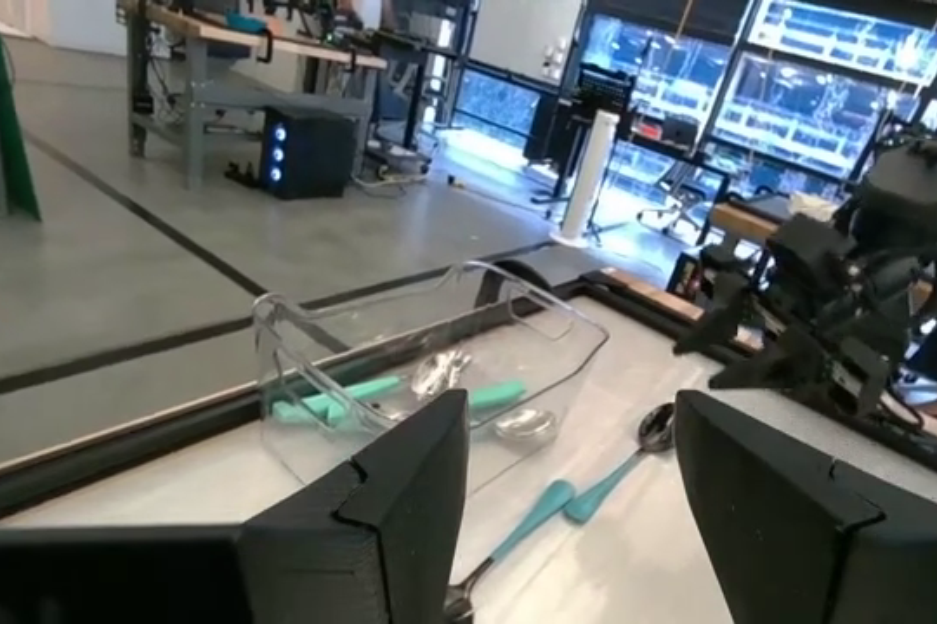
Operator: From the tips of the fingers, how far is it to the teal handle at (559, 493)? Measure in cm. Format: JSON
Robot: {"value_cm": 35.8}
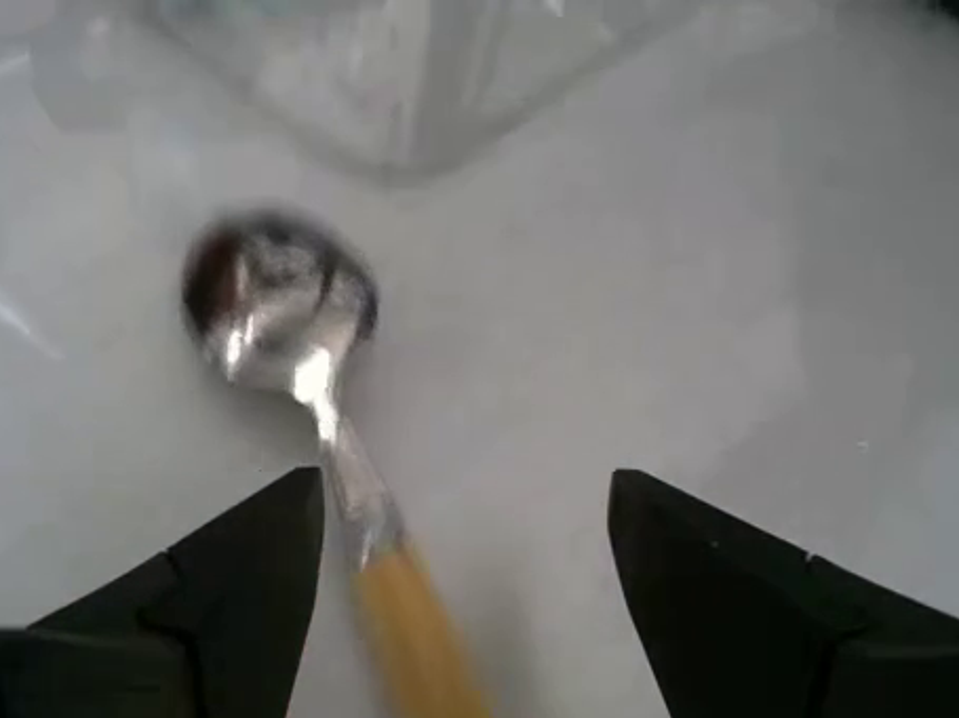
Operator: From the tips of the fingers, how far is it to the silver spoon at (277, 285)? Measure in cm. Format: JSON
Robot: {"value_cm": 7.6}
